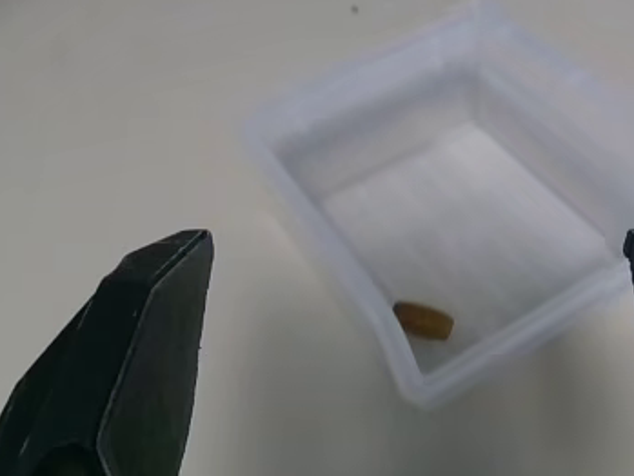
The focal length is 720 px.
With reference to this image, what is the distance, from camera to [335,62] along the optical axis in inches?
12.13

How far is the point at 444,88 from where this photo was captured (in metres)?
0.267

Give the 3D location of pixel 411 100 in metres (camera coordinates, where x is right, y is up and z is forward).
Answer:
(0.035, 0.051, 0.263)

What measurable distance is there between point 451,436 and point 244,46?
0.686ft

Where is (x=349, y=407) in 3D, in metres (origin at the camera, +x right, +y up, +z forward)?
(0.009, -0.046, 0.197)

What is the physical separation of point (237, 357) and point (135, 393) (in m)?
0.123

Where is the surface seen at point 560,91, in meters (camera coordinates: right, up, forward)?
(0.090, 0.055, 0.260)

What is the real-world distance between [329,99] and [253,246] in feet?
0.192

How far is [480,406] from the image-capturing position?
0.630 feet

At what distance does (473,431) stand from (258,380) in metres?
0.061

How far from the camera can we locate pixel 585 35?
0.297 m

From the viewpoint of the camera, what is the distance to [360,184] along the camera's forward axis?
24.7 cm

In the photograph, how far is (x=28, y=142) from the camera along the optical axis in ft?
0.974

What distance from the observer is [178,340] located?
0.361 ft

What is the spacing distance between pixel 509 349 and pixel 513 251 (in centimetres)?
3.7

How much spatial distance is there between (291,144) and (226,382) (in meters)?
0.087

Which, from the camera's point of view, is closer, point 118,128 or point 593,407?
point 593,407

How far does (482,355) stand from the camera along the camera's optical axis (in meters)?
0.195

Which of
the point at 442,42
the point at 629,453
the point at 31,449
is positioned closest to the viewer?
the point at 31,449

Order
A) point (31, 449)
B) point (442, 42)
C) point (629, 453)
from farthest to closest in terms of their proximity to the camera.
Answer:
point (442, 42) → point (629, 453) → point (31, 449)

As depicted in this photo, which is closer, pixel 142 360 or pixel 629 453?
pixel 142 360

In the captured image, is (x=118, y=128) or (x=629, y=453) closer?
(x=629, y=453)

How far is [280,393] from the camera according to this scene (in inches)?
8.00
